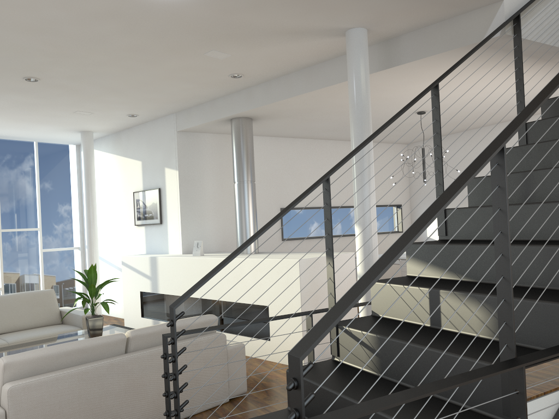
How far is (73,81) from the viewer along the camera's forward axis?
4.04 m

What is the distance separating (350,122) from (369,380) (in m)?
1.90

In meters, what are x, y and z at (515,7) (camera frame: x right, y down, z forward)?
(1.44, -1.31, 2.96)

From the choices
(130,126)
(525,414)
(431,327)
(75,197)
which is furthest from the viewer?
(75,197)

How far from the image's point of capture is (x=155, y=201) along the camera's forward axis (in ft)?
18.4

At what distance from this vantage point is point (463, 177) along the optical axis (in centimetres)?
136

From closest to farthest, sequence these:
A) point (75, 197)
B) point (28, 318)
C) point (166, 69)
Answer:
1. point (166, 69)
2. point (28, 318)
3. point (75, 197)

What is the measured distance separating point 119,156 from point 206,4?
382 centimetres

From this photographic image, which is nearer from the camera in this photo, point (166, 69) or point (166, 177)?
point (166, 69)

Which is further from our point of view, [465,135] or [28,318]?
[465,135]

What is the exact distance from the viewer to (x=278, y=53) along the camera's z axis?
11.9ft

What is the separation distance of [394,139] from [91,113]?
12.6ft

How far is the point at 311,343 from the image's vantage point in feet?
3.49

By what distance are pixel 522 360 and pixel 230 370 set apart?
2100 mm

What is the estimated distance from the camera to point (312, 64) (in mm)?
3922

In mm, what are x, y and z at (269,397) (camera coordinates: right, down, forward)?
(-66, 1142, 3151)

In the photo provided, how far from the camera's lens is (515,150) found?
271 centimetres

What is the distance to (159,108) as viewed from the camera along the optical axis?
5.09 meters

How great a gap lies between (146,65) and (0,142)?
364 centimetres

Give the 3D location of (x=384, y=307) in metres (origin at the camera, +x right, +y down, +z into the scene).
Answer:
(0.49, 0.40, 2.25)

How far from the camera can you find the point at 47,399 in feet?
7.58

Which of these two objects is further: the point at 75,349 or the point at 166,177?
the point at 166,177

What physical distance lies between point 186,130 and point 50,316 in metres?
2.37
